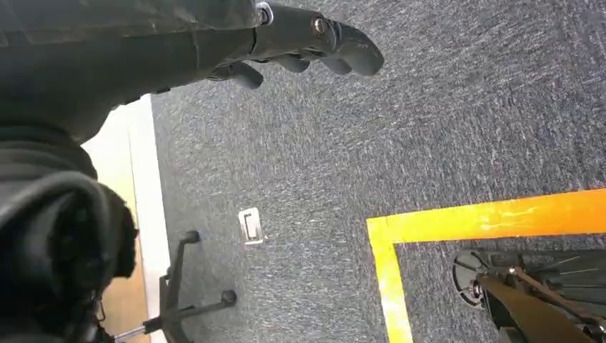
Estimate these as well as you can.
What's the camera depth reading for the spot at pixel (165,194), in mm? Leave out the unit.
1371
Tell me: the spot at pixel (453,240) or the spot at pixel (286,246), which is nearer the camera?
spot at pixel (453,240)
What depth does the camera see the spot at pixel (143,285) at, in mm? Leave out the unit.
1401
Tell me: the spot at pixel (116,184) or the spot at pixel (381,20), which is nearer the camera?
spot at pixel (381,20)
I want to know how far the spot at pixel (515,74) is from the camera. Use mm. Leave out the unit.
428
